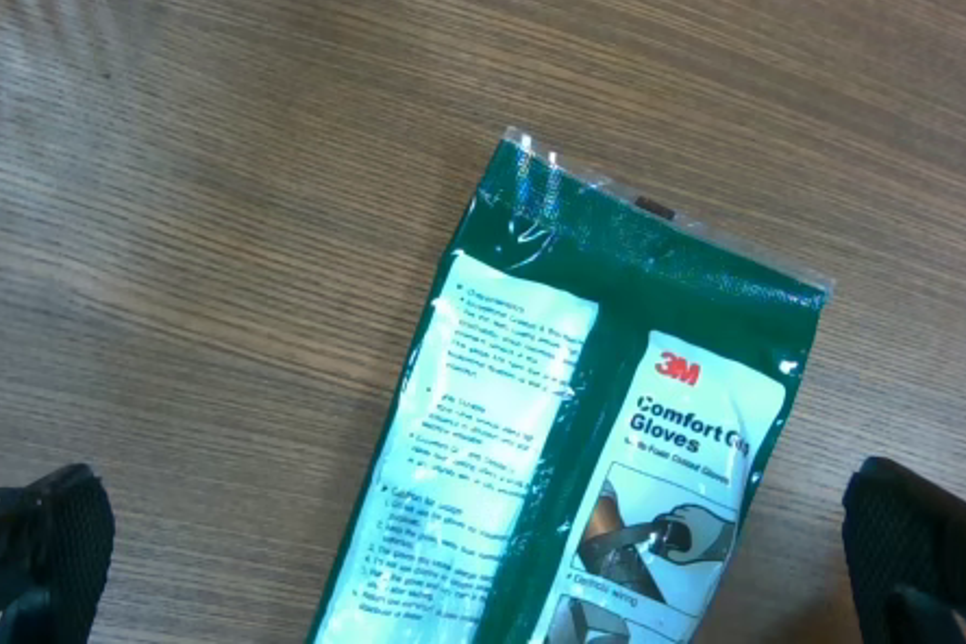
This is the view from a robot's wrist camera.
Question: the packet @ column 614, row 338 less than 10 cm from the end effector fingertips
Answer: no

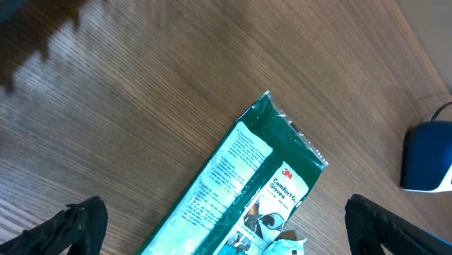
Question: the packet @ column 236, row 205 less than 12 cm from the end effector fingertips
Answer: no

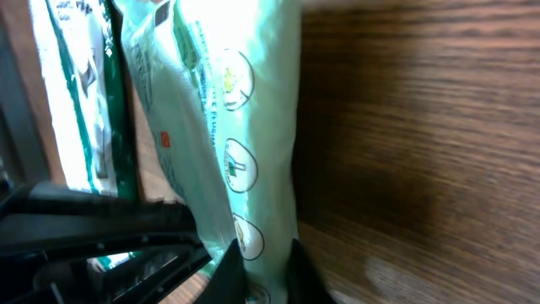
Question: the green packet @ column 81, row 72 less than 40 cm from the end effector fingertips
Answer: yes

